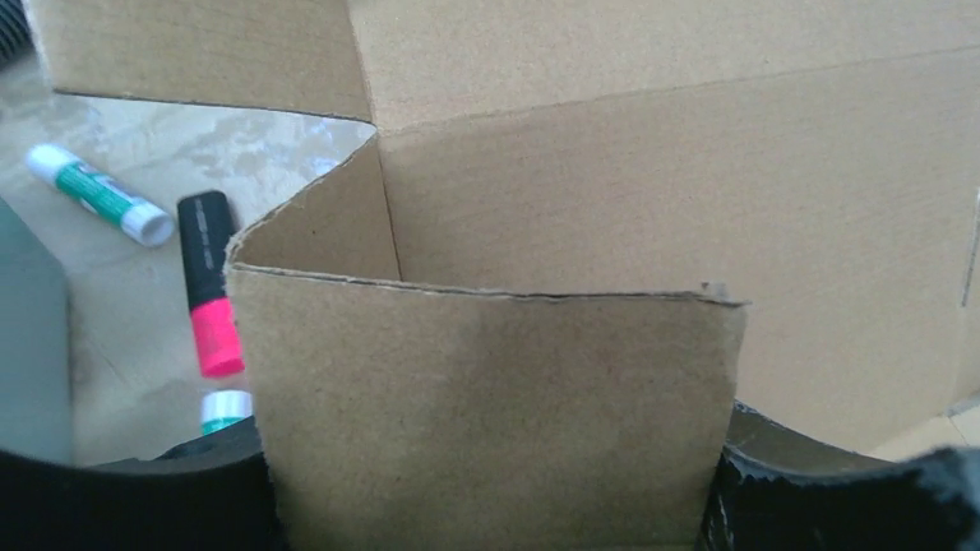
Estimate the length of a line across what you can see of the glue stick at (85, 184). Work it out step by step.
Actual size ≈ 8.7 cm
Endpoints: (32, 149), (167, 237)
Size in pixels = √((167 − 32)² + (237 − 149)²) = 161 px
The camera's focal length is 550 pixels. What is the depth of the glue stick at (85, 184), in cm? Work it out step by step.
Distance from the camera = focal length × actual size / size in pixels = 550 × 8.7 / 161 = 29.7 cm
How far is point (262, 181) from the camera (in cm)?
31.7
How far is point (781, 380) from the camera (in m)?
0.218
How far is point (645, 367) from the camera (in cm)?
6.1
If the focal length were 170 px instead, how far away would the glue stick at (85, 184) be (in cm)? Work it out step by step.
Distance from the camera = focal length × actual size / size in pixels = 170 × 8.7 / 161 = 9.2 cm
